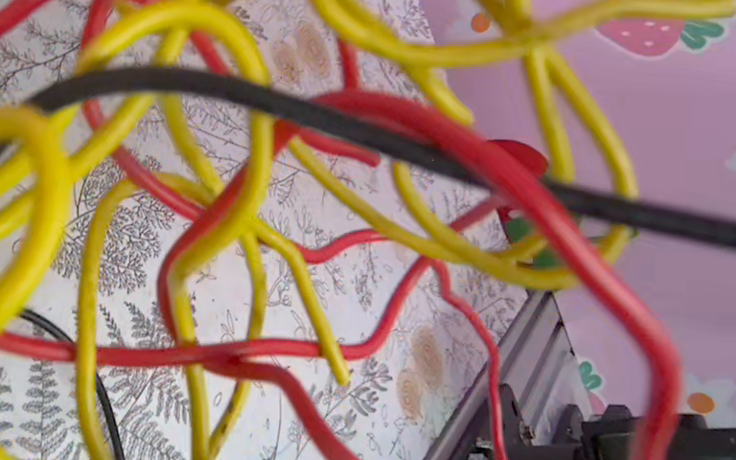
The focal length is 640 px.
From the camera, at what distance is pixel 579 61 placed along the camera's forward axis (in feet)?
2.194

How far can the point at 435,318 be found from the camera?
1.581 feet

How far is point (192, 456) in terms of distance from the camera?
0.239 m

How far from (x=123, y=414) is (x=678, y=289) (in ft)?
1.924

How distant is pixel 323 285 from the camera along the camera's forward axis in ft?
1.204

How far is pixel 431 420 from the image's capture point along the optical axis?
0.438 meters

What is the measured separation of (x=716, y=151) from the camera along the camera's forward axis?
25.71 inches

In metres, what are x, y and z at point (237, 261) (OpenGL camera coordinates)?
(-0.063, -0.014, -0.303)

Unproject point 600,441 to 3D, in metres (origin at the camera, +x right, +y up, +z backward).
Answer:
(0.113, -0.103, -0.404)

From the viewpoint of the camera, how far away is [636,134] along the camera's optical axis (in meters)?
0.669

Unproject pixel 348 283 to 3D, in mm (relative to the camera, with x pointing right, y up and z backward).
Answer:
(-16, -29, -390)

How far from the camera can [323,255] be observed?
1.191 ft

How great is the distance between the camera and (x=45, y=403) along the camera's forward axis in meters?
0.196
